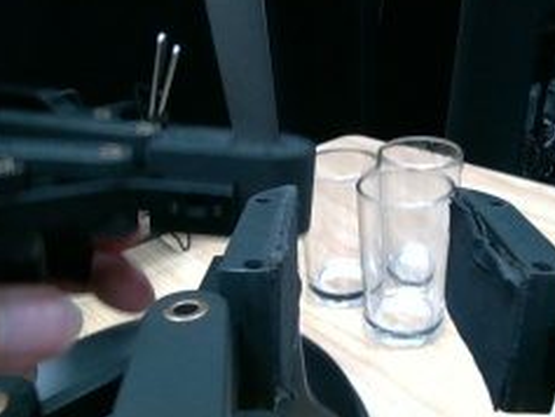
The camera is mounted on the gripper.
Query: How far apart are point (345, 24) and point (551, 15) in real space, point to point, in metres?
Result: approx. 0.712 m
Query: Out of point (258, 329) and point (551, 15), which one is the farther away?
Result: point (551, 15)
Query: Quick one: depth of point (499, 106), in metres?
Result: approx. 1.502 m
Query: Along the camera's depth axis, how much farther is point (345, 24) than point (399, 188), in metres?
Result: approx. 1.144 m
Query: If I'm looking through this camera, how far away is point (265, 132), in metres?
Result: approx. 0.126 m
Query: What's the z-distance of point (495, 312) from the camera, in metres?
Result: approx. 0.079 m
